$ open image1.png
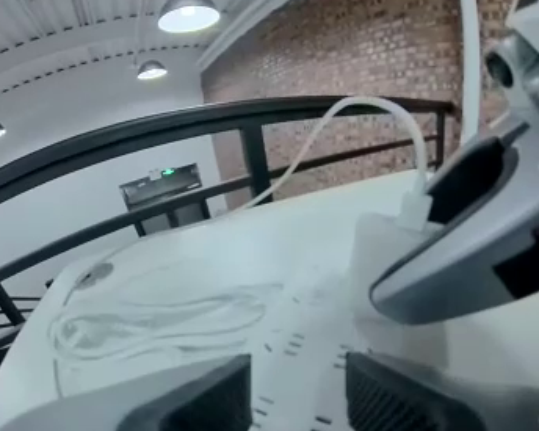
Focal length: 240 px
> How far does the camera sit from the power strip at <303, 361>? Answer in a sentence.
I'd estimate 0.11 metres.
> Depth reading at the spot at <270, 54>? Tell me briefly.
Roughly 2.80 metres from the viewpoint.
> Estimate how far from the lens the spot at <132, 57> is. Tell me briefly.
About 4.06 metres.
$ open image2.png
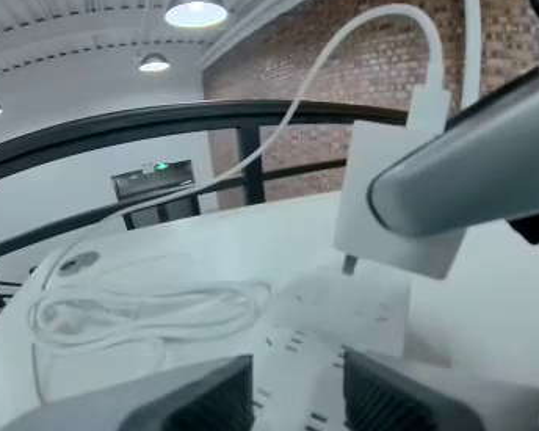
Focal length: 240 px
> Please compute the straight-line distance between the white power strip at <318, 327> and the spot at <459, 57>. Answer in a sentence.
I get 2.02 metres.
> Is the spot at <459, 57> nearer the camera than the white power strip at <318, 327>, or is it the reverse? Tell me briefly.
the white power strip at <318, 327>
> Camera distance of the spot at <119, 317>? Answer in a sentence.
The spot at <119, 317> sits about 0.17 metres away.
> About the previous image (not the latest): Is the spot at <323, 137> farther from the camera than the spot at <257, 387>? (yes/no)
yes
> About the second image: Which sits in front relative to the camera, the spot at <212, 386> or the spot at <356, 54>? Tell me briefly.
The spot at <212, 386>, by the look of it.
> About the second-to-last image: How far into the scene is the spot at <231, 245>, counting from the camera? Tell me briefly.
Somewhere near 0.32 metres.
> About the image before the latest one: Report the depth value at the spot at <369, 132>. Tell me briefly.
Roughly 2.03 metres from the viewpoint.
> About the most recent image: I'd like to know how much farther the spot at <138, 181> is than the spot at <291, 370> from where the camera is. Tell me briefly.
4.68 metres, approximately.
